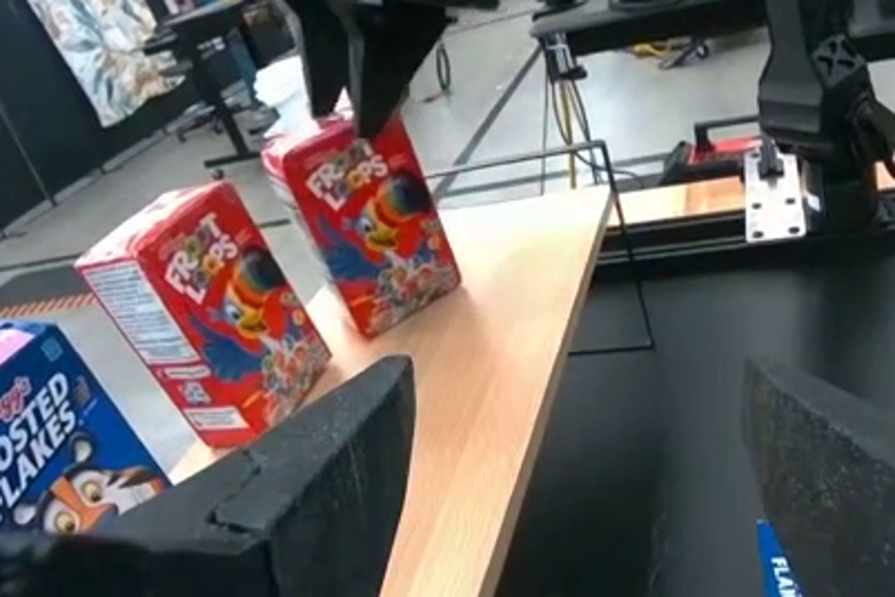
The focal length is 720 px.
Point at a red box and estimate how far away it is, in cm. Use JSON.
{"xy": [183, 277], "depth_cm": 33.2}
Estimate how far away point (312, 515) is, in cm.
6.5
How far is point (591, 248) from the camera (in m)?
0.444
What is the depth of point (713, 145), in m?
1.876
